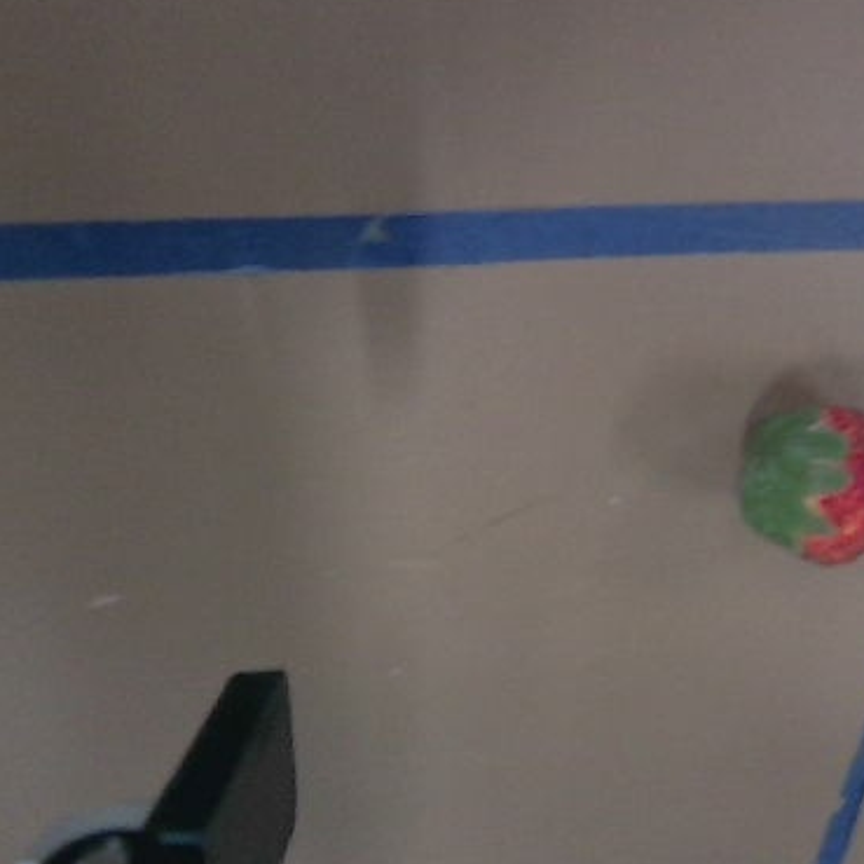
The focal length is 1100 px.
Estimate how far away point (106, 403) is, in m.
0.189
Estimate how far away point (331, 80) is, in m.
0.169
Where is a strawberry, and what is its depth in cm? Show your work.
Position in the image: (825, 490)
Opposite edges: (824, 408), (824, 563)
Span in the image = 563 - 408 = 155 px
Real span: about 3.0 cm
Distance from the camera = focal length * real span / span in the image = 1100 * 3.0 / 155 = 21.3 cm
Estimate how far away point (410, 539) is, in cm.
22.0
